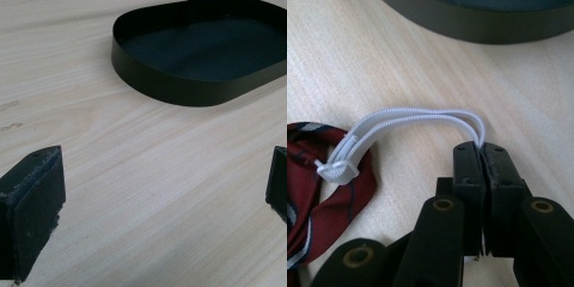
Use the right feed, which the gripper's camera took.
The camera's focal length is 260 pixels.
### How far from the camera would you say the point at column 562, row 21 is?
Maybe 8.8 centimeters.

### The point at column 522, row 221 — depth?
Approximately 6.6 centimeters.

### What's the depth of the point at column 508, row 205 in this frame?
The depth is 7.0 centimeters.

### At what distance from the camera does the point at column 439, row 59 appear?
Roughly 11.0 centimeters from the viewpoint.

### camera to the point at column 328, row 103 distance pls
11.5 centimeters.

